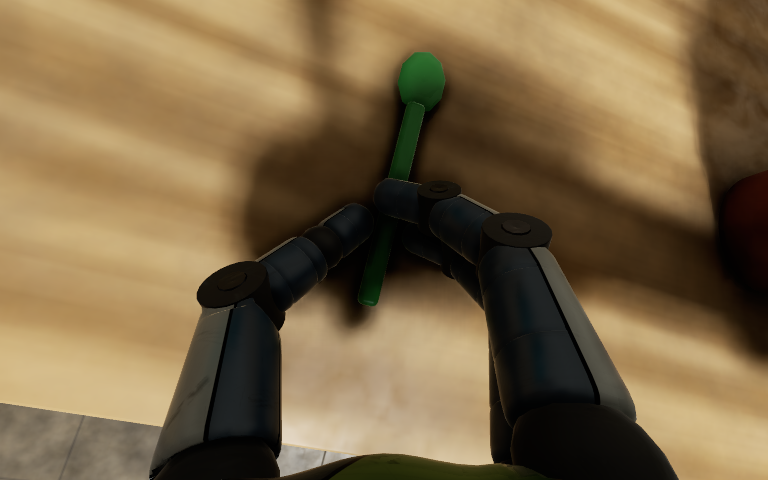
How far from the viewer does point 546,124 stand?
163 millimetres

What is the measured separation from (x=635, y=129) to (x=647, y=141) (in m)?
0.011

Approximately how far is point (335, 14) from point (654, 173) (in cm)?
21.6

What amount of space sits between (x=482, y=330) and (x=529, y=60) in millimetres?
162

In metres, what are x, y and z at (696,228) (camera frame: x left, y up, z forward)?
(-0.204, 0.008, 0.178)

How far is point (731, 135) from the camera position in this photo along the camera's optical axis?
0.192 meters

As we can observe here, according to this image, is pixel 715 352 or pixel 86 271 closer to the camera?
pixel 86 271

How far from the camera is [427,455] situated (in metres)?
0.133

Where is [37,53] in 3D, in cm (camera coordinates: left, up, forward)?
(14.8, 8.0, 11.7)

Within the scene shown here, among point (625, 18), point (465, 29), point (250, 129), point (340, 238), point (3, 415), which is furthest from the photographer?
point (3, 415)

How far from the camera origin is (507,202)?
154 millimetres

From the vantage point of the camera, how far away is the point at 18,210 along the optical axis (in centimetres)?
11.1

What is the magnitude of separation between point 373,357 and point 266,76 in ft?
0.482

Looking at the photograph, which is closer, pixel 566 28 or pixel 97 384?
pixel 97 384

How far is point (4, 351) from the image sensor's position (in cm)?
10.6

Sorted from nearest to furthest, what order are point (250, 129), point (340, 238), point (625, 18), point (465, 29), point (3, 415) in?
point (340, 238), point (250, 129), point (465, 29), point (625, 18), point (3, 415)

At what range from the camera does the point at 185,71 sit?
0.418ft

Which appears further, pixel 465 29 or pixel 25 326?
pixel 465 29

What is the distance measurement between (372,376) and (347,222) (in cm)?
7.6

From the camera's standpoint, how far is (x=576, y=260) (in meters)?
0.159

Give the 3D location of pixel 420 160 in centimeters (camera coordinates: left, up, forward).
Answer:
(-1.9, 4.2, 14.6)

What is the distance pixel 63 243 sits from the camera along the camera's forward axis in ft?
0.369

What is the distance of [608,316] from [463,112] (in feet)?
0.475
